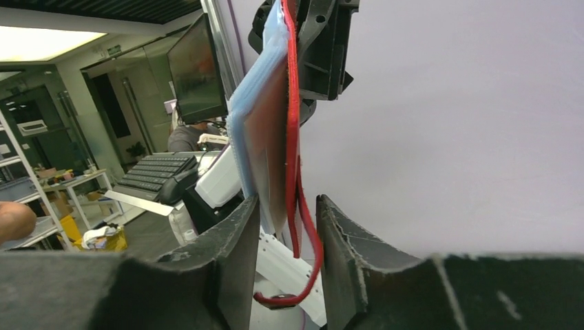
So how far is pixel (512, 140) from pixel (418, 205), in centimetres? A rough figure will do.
They're about 23 cm apart.
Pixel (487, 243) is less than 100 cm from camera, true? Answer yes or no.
yes
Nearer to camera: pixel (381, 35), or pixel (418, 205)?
I'd say pixel (381, 35).
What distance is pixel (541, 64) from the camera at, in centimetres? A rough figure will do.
I'd say 54 cm.
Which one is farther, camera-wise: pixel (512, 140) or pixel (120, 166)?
Looks like pixel (120, 166).
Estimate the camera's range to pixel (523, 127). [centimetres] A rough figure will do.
Roughly 58 cm.
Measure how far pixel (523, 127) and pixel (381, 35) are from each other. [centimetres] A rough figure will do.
Somewhere around 34 cm.
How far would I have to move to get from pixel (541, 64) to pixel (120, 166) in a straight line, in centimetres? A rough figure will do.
About 581 cm.
